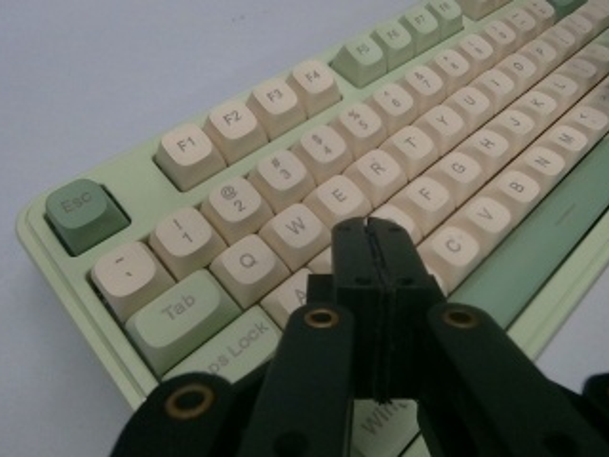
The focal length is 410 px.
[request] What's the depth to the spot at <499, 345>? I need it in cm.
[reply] 6.1
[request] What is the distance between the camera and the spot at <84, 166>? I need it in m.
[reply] 0.184
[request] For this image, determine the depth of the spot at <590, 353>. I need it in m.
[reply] 0.141
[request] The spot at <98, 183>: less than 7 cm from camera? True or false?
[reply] false
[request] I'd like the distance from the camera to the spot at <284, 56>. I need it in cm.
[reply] 23.1
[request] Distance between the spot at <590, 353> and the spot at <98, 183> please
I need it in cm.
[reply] 18.0
